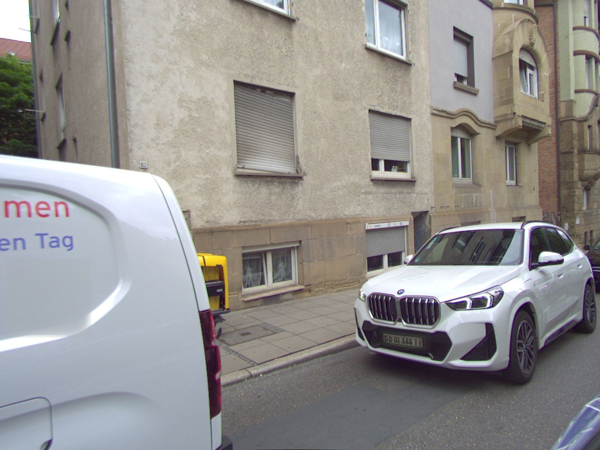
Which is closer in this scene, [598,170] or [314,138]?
[314,138]

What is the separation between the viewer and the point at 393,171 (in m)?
10.1

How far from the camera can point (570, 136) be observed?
782 inches

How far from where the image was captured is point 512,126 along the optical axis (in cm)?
1359

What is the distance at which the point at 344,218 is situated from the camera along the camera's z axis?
28.4 ft

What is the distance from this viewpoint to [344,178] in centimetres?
871

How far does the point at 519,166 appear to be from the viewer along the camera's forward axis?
620 inches

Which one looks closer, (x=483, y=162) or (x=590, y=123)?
(x=483, y=162)

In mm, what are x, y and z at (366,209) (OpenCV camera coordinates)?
(1685, -357, 9199)

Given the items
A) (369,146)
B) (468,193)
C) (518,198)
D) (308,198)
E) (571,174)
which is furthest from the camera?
(571,174)

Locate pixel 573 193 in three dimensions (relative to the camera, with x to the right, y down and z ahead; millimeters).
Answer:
(14724, -1629, 19941)

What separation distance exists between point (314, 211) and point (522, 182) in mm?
11886

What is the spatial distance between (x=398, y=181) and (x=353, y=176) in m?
1.77

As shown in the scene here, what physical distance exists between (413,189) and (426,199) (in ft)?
2.28

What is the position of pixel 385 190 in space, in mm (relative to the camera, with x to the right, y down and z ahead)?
(2256, -870, 9661)

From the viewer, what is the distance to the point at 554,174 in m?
20.6

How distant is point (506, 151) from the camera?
1450cm

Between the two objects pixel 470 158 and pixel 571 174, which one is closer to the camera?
pixel 470 158

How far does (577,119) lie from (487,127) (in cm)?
1032

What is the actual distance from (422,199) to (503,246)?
459 cm

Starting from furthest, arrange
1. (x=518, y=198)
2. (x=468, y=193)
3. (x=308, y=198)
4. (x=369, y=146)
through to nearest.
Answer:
(x=518, y=198) > (x=468, y=193) > (x=369, y=146) > (x=308, y=198)

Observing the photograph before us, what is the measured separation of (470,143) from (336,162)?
7.30m

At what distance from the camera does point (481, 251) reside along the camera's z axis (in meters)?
5.79
